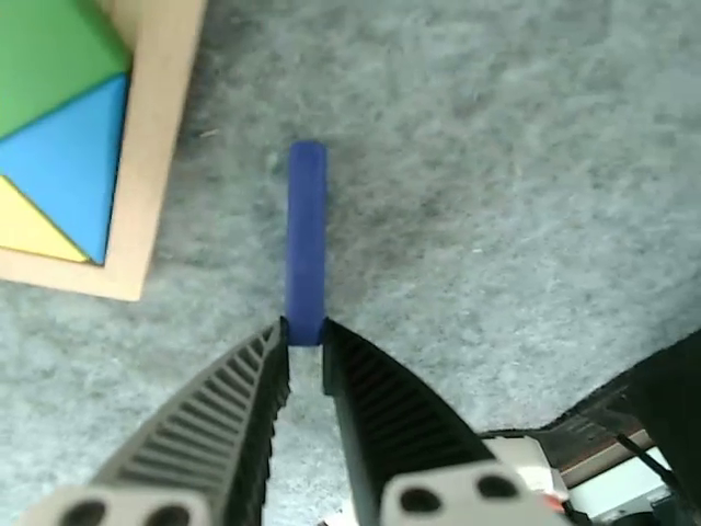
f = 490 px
* **farther target (point (122,205), point (351,319)):** Point (351,319)
* **depth reading for point (459,152):** 127 mm
* **distance between point (473,55) and the light blue triangle @ (66,164):** 93 mm
* **the square wooden tray @ (154,144) to point (122,205) dist:** 19 mm
